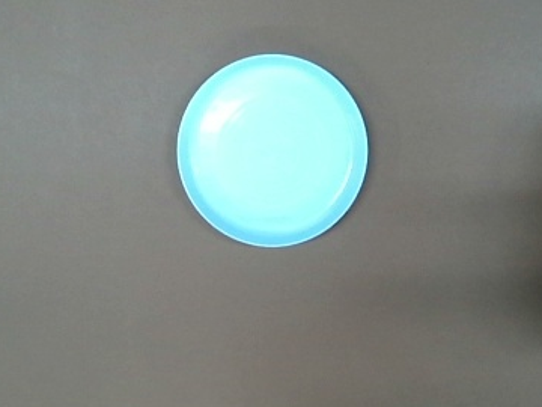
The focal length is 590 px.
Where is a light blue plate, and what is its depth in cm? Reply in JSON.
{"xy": [274, 153], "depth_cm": 57.8}
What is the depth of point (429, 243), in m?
0.59
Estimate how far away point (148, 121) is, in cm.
58.5
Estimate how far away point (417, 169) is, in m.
0.58
